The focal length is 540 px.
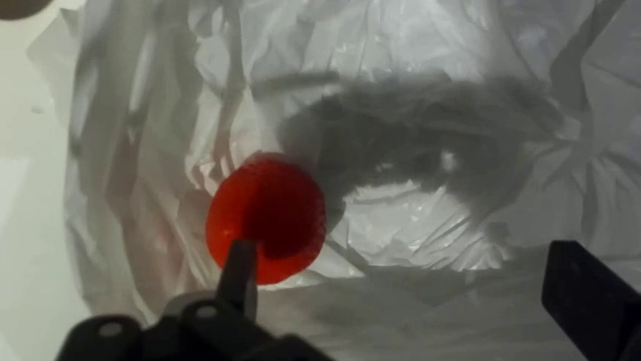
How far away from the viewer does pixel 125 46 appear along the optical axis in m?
0.174

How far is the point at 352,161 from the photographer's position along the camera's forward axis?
19.8 cm

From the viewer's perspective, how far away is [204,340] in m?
0.105

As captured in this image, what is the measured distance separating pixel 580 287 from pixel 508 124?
2.48 inches

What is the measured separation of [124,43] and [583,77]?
14.8 cm

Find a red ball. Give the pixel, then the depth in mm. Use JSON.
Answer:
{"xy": [273, 203], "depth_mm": 178}

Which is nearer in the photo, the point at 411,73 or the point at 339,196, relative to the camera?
the point at 411,73

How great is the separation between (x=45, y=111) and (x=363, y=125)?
0.123 meters

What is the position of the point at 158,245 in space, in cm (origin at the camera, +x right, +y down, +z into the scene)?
(-6.5, 2.6, 21.3)

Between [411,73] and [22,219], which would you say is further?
[22,219]

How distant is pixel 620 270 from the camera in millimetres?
202

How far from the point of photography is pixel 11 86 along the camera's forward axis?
202 millimetres

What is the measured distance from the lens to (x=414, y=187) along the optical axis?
202mm

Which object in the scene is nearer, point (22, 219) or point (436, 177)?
point (436, 177)

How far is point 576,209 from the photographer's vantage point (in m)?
0.198

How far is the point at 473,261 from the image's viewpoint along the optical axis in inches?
8.38

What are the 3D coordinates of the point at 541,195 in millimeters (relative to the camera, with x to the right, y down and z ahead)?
(79, 5, 197)
